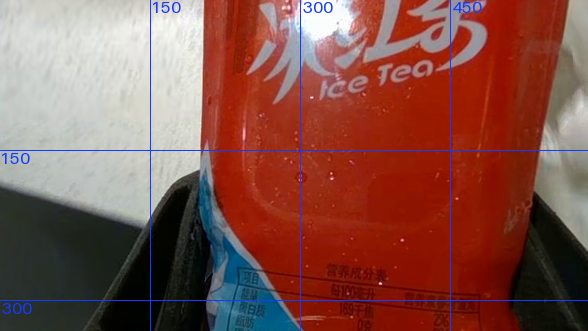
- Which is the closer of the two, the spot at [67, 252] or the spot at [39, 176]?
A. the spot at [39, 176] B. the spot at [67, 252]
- A. the spot at [39, 176]
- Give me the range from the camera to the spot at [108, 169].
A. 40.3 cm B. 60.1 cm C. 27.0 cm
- A. 40.3 cm
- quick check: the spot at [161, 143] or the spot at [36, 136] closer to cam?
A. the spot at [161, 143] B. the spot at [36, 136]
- A. the spot at [161, 143]
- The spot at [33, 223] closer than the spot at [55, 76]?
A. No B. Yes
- A. No
